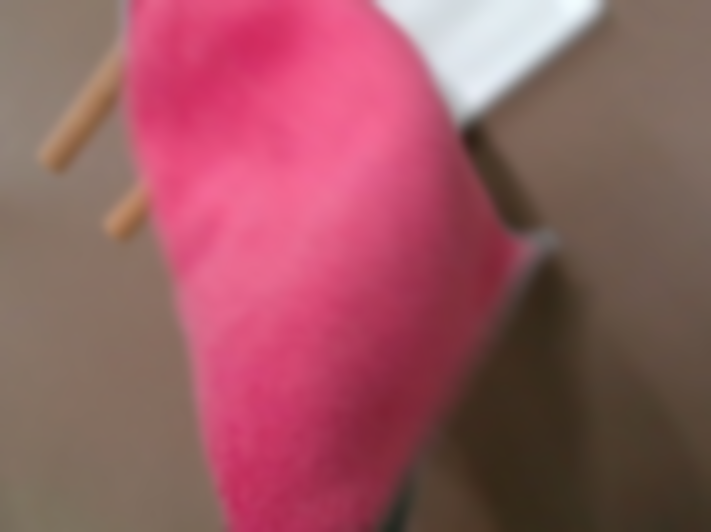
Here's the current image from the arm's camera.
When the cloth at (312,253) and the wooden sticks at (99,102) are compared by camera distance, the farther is the wooden sticks.
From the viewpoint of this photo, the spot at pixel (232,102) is 183 millimeters away.
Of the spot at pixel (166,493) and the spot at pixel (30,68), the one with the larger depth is the spot at pixel (30,68).
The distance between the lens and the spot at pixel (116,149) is 525 millimeters.
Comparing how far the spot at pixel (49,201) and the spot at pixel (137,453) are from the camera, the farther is the spot at pixel (49,201).
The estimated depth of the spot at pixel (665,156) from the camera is 284 millimeters.
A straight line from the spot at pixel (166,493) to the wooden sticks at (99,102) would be 285 millimeters long.
